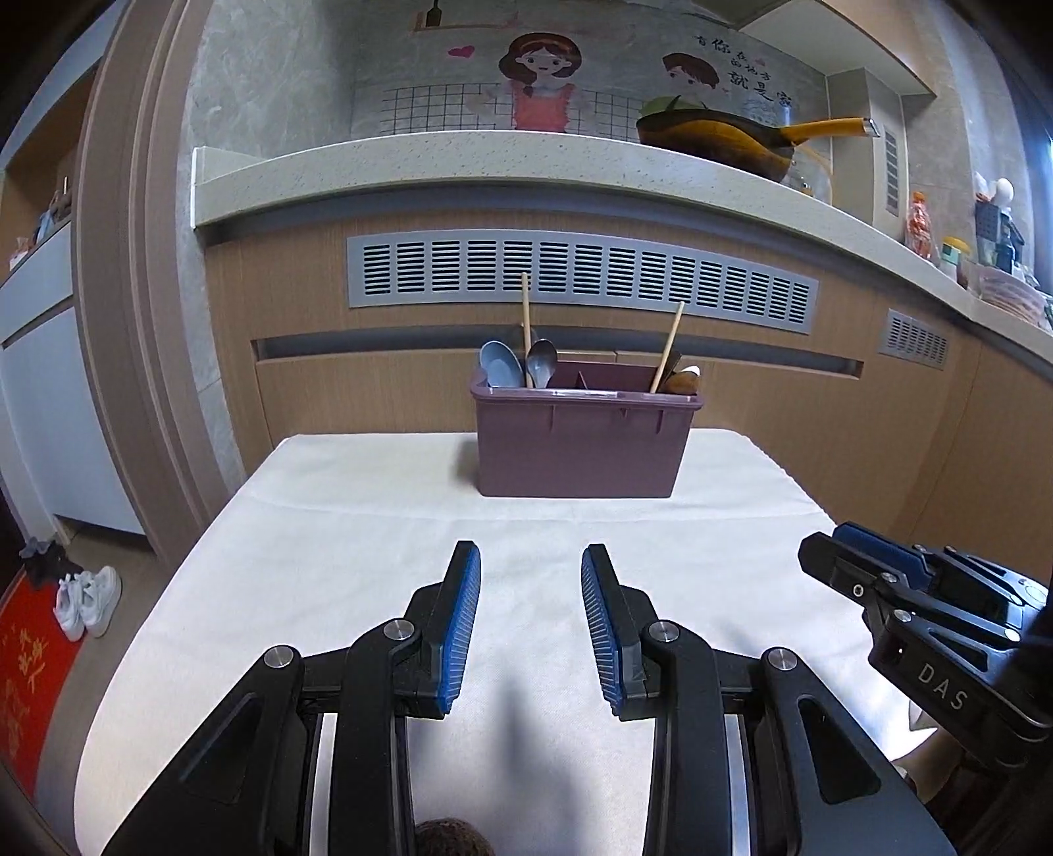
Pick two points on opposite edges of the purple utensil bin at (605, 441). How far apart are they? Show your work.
True size: about 17.6 cm
Edge pixels: (477, 429), (688, 431)
Size in pixels = sqrt((688 - 477)^2 + (431 - 429)^2) = 211 px
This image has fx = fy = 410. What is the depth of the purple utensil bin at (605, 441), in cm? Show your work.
Depth = focal length * true size / size in pixels = 410 * 17.6 / 211 = 34.2 cm
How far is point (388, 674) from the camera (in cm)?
6.5
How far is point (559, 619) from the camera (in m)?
0.237
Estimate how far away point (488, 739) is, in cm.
16.3
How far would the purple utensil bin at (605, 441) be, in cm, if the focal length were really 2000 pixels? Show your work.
Depth = focal length * true size / size in pixels = 2000 * 17.6 / 211 = 166.8 cm
